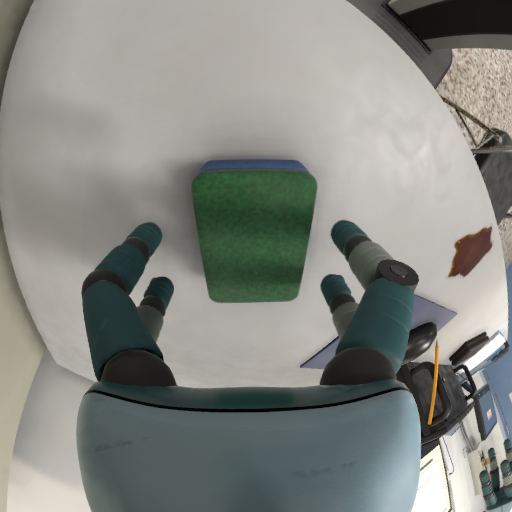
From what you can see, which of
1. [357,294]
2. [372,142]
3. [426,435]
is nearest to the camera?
[372,142]

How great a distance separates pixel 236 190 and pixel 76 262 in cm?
18.2

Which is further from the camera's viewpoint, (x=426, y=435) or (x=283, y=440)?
(x=426, y=435)

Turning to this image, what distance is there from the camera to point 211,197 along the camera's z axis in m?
0.11

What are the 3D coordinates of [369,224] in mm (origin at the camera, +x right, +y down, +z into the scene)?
(90, -25, 159)

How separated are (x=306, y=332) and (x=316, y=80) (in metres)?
0.24

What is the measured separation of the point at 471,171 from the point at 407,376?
16.44 inches

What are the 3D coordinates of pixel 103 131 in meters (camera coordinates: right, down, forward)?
(-0.099, -0.081, 0.105)

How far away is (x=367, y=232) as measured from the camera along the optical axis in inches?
6.44

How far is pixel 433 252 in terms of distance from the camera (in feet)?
0.59

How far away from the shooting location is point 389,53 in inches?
3.12

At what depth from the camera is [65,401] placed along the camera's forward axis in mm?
329

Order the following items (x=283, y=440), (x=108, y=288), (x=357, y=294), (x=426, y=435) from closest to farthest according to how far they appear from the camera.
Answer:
(x=283, y=440)
(x=108, y=288)
(x=357, y=294)
(x=426, y=435)

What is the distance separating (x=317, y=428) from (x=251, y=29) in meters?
0.16

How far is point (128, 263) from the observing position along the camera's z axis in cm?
8.0

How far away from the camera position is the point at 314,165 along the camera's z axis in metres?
0.13

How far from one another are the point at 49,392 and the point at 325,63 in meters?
0.77

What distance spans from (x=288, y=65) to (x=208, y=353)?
0.31 metres

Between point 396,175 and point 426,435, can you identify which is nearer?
point 396,175

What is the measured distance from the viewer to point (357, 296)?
212mm

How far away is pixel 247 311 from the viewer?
0.22 meters

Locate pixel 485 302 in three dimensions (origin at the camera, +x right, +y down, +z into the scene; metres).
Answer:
(0.468, 0.095, 0.273)

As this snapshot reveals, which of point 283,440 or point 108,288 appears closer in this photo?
point 283,440
